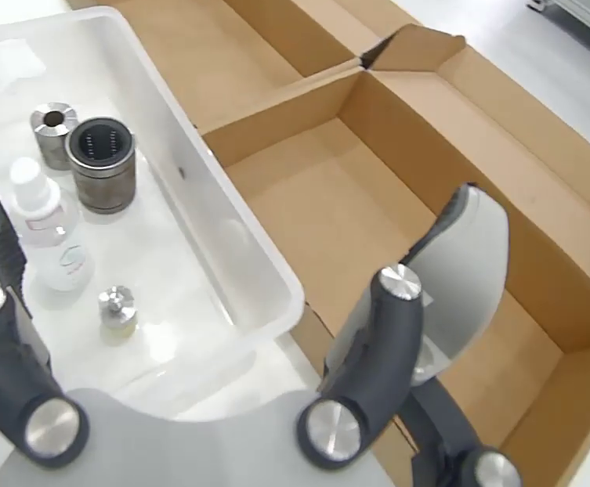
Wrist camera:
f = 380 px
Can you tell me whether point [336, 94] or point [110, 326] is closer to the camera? point [110, 326]
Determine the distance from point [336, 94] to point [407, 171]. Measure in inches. 4.3
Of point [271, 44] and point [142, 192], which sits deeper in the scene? point [271, 44]
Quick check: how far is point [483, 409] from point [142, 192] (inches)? 13.0
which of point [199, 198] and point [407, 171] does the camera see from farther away point [407, 171]
